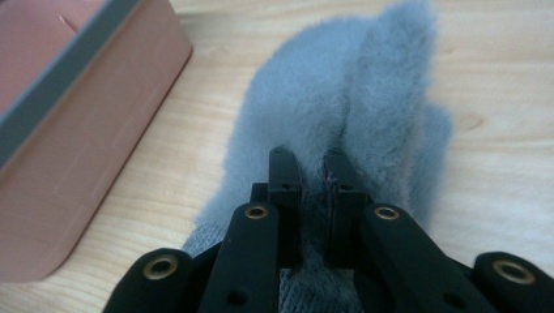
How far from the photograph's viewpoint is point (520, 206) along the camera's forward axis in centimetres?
14.6

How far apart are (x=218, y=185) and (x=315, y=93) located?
0.364 feet

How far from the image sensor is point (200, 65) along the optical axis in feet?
0.907

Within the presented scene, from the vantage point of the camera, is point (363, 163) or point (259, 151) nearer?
point (363, 163)

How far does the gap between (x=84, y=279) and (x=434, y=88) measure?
0.272m

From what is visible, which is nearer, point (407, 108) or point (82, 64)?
point (407, 108)

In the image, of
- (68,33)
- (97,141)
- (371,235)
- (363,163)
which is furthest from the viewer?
(68,33)

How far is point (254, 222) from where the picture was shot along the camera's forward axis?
68mm

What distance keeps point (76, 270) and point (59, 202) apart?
0.050 meters

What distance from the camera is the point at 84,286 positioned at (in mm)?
186

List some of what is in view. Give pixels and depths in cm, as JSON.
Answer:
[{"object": "top mitten", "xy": [340, 84], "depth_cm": 11.7}]

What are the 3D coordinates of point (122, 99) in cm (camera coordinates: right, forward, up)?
(-11.7, 21.4, 4.3)

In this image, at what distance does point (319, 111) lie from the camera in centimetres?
11.2

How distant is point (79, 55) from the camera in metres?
0.176

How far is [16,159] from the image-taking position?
0.154 metres

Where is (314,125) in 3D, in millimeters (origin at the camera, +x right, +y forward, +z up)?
(15, 110, 12)

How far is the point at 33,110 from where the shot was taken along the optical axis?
0.157 meters

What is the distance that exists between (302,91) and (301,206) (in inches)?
2.19
